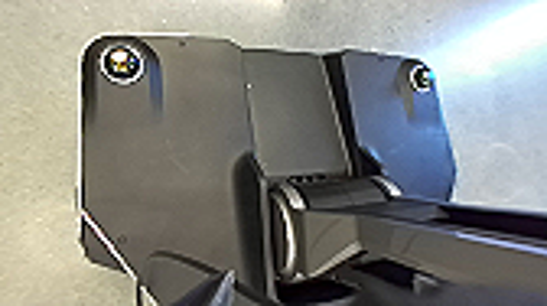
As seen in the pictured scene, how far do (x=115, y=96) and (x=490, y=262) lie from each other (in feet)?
1.44

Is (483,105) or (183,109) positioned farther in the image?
(483,105)

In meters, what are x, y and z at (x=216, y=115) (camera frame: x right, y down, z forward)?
(-0.085, -0.056, 0.444)

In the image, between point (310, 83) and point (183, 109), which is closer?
point (183, 109)

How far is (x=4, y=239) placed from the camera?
0.60 m

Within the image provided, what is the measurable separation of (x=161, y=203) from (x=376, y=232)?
0.907 ft

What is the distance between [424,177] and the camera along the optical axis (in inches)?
22.03

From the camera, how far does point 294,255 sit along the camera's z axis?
358 mm

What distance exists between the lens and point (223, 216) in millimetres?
413

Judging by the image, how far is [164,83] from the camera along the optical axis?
1.405ft

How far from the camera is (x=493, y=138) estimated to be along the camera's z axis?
43.84 inches

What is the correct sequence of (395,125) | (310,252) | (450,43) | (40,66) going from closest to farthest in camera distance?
1. (310,252)
2. (395,125)
3. (40,66)
4. (450,43)

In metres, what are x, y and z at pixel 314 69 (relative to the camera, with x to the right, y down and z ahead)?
(0.079, -0.162, 0.575)

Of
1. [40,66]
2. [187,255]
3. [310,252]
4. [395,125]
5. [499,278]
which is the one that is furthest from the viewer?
[40,66]

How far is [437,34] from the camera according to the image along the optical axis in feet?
3.43

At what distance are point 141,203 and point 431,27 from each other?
1097 mm

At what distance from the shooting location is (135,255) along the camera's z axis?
376 millimetres

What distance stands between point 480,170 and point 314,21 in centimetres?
82.3

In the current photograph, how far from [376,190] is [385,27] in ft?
2.50

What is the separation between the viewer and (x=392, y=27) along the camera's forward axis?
38.64 inches

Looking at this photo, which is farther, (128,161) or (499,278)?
(128,161)

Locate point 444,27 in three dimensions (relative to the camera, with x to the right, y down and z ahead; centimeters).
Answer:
(61.1, -44.9, 105.4)

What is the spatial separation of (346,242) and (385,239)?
0.195 ft
